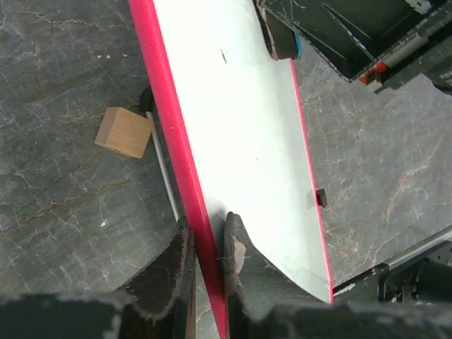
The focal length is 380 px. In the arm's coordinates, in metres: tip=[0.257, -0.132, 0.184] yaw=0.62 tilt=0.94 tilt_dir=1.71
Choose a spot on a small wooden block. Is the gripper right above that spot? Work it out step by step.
Small wooden block: at (123, 132)
Going straight down, the gripper lands at: (92, 181)
Offset right in the image ≈ 0.018 m
Offset up in the image ≈ 0.039 m
Image right, in the arm's axes = (cos(yaw), sin(yaw)) = (cos(0.62), sin(0.62)) = (0.814, 0.581)
Image up, in the arm's axes = (-sin(yaw), cos(yaw)) = (-0.581, 0.814)
Move = offset right * image right + offset up * image up = 0.018 * (0.814, 0.581) + 0.039 * (-0.581, 0.814) = (-0.008, 0.042) m
Goal = tip + move = (0.257, -0.132) + (-0.008, 0.042) = (0.249, -0.090) m
Distance to move = sqrt((-0.008)^2 + 0.042^2) = 0.043 m
Lined up (within 0.02 m)? 0.043 >= 0.02, so no
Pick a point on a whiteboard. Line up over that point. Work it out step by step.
Whiteboard: at (233, 111)
Going straight down, the gripper lands at: (92, 181)
Offset right in the image ≈ 0.020 m
Offset up in the image ≈ 0.045 m
Image right, in the arm's axes = (cos(yaw), sin(yaw)) = (cos(0.62), sin(0.62)) = (0.814, 0.581)
Image up, in the arm's axes = (-sin(yaw), cos(yaw)) = (-0.581, 0.814)
Move = offset right * image right + offset up * image up = 0.020 * (0.814, 0.581) + 0.045 * (-0.581, 0.814) = (-0.010, 0.048) m
Goal = tip + move = (0.257, -0.132) + (-0.010, 0.048) = (0.247, -0.084) m
Distance to move = sqrt((-0.010)^2 + 0.048^2) = 0.049 m
Lined up before the move (within 0.02 m)? 0.049 >= 0.02, so no
